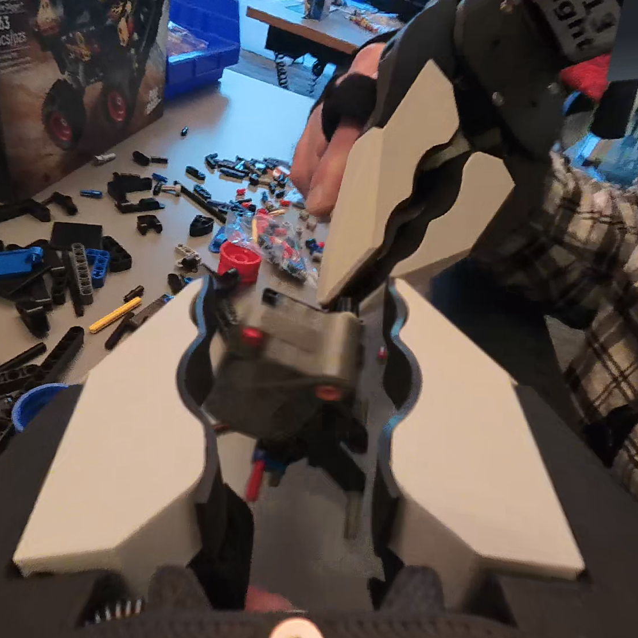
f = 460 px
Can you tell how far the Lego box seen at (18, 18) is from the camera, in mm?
280 mm

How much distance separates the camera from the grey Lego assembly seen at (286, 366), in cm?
12.0 cm

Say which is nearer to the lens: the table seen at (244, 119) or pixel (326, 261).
pixel (326, 261)

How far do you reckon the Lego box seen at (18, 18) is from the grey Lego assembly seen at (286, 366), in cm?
30.8 cm

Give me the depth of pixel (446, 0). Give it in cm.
18.4 cm

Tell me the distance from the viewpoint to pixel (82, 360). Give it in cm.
24.5 cm

